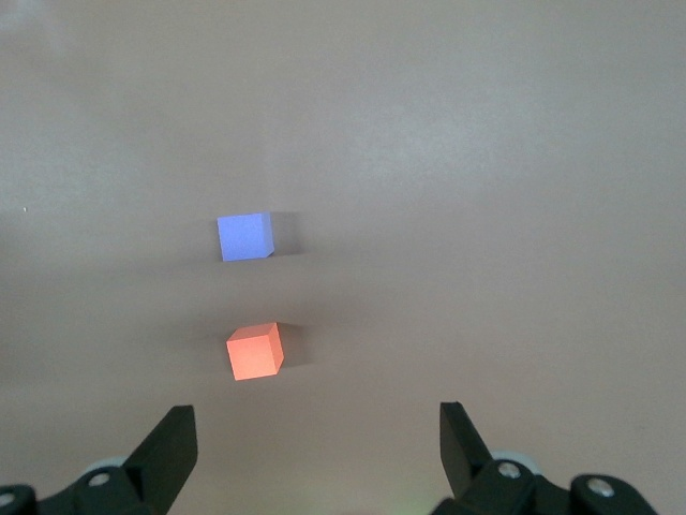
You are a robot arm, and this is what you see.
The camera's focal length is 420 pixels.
What depth would a depth sensor at the camera report for the surface at (584,24)? Report lengths in centimeters. Answer in JSON.

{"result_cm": 55.4}

distance from camera to the orange block near (255,350)? Report lengths in centimeters. Answer in JSON.

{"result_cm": 59.1}

What distance separates the purple block near (243,237) from the camera? Report lengths in centimeters. Answer in JSON.

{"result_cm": 56.2}

Depth estimate for the surface at (446,233), please. Report lengths in centimeters. Answer in JSON.

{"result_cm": 61.2}

Find the distance between the surface at (200,52) and the camera. Report lengths in centimeters. Answer in JSON.

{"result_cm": 57.6}

What's the depth of the surface at (599,138) in this frame? Report lengths in centimeters. Answer in JSON.

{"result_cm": 58.0}

